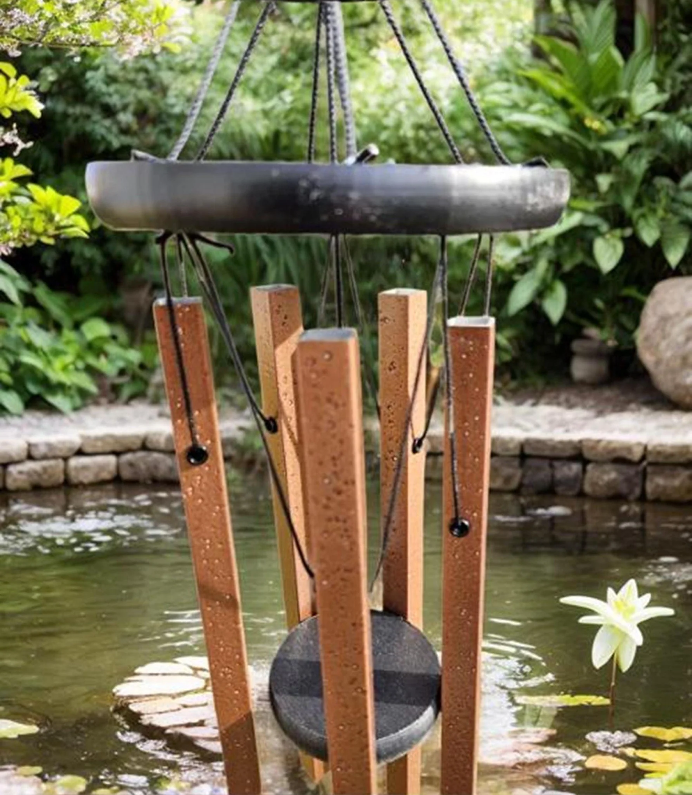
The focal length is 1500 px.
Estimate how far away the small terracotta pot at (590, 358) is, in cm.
863.3
